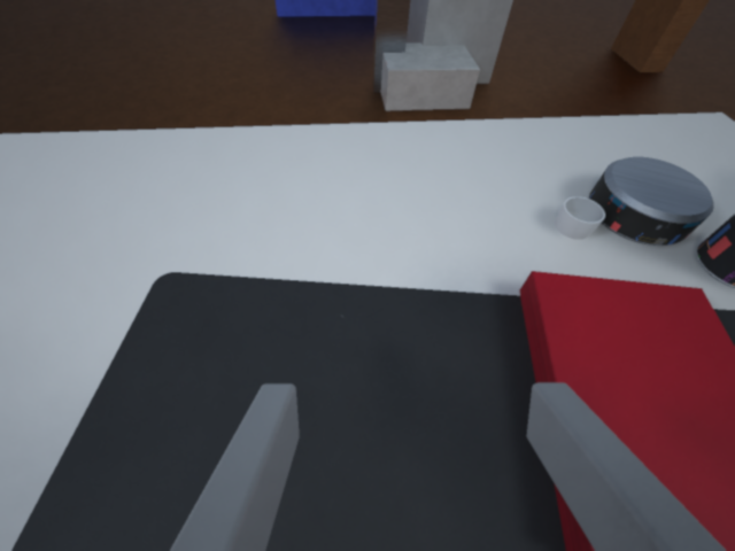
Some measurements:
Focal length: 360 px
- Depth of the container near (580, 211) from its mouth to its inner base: 1.6 cm
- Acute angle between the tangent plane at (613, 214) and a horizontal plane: 90 deg
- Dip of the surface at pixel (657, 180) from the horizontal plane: 0 deg
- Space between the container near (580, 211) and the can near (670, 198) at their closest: 0.8 cm
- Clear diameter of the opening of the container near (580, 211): 3.0 cm
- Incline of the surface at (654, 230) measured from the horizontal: 90 deg
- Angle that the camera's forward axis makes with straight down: 37 deg
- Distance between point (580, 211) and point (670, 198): 6.3 cm
